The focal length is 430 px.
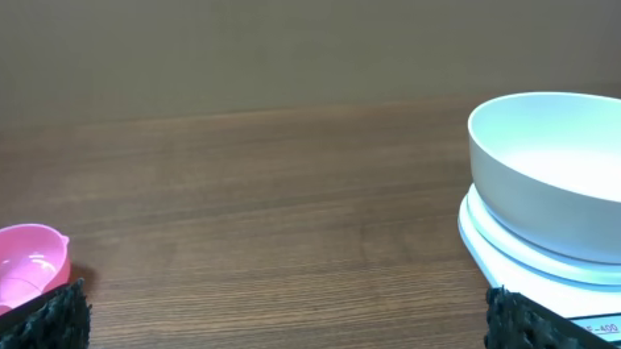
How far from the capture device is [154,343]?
11.48 inches

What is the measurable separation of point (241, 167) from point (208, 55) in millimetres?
189

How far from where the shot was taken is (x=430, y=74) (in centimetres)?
62.0

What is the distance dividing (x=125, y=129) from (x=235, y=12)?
21.9cm

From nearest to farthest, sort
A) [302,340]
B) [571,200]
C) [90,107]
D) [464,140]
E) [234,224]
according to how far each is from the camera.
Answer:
[571,200] < [302,340] < [234,224] < [464,140] < [90,107]

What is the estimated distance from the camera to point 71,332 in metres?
0.088

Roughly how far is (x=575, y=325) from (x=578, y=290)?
0.251 m

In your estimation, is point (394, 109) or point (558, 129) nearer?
point (558, 129)

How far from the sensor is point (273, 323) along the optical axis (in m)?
0.303

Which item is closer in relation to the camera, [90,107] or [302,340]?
[302,340]

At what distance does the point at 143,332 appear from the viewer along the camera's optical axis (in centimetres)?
29.9

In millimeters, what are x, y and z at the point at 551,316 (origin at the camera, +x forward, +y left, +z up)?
(82, -45, -27)

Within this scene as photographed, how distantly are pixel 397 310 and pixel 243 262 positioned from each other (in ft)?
0.420

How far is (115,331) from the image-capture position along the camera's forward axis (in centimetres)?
30.0

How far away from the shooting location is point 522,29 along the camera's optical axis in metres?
0.598

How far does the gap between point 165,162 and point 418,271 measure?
316mm

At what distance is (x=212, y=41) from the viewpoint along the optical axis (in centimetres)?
56.5

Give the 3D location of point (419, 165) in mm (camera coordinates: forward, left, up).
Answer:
(476, -120, 11)

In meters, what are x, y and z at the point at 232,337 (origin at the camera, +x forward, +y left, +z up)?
(0.293, 0.053, -0.111)

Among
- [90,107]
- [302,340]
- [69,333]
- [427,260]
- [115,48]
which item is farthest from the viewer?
[90,107]

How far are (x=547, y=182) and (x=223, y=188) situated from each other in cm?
30.1

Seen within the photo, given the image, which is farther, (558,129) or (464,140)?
(464,140)

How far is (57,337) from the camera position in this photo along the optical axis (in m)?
0.083
